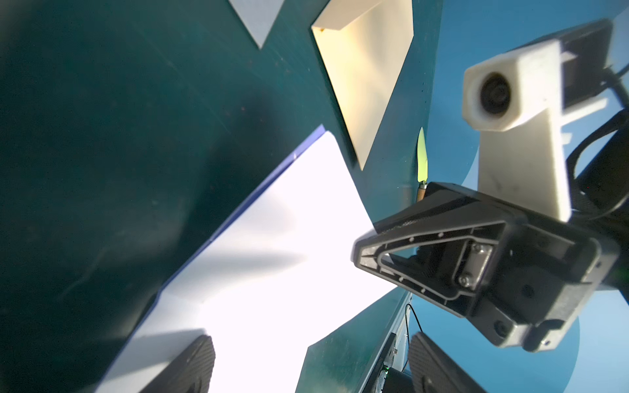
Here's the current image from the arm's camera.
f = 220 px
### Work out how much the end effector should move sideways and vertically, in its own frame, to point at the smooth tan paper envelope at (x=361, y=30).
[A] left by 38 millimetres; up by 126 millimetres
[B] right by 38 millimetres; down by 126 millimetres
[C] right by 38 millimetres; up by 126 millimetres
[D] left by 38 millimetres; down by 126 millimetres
C

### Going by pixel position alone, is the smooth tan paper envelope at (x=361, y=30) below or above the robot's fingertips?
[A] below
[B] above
B

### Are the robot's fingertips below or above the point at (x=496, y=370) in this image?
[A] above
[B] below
A

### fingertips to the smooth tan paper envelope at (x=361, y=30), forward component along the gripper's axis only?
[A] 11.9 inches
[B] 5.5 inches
B

